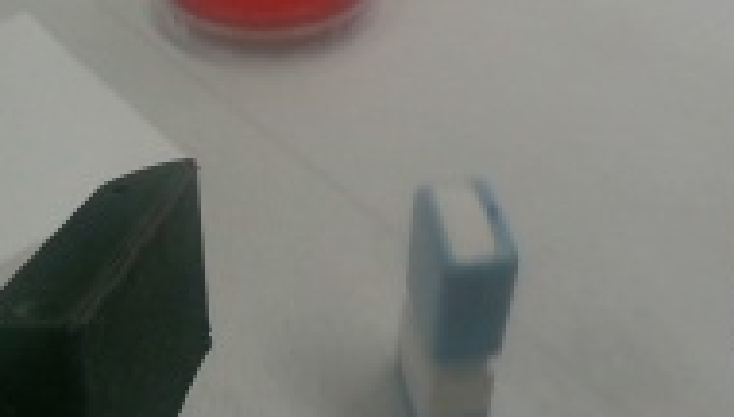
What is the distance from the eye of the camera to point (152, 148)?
255mm

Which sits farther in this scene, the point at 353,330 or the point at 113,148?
the point at 113,148

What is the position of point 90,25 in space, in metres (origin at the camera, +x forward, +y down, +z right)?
(0.301, -0.066, -0.098)

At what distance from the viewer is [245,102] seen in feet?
0.890

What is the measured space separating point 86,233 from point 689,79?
24.5 cm

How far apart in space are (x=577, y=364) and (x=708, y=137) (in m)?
0.100

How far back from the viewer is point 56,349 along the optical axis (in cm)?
6.8

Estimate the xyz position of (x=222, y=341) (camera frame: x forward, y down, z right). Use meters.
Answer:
(0.208, 0.032, -0.035)

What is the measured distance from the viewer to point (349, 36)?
296mm

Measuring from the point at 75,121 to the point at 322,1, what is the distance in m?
0.090

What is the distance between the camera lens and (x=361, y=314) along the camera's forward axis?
0.701 feet

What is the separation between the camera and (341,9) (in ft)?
0.926

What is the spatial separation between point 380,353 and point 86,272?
0.137 meters

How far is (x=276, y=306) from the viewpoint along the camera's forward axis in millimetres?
215

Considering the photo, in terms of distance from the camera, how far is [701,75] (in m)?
0.282

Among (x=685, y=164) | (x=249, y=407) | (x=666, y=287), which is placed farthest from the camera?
(x=685, y=164)

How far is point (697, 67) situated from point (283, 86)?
0.467 ft

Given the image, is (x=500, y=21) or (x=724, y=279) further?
(x=500, y=21)

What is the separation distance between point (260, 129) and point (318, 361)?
0.286 feet

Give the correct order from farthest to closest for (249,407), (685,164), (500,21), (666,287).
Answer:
1. (500,21)
2. (685,164)
3. (666,287)
4. (249,407)

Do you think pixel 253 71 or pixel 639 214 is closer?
pixel 639 214

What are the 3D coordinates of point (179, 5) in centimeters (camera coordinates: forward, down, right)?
(28.5, -6.9, -6.3)

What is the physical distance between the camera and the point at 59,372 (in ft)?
0.226
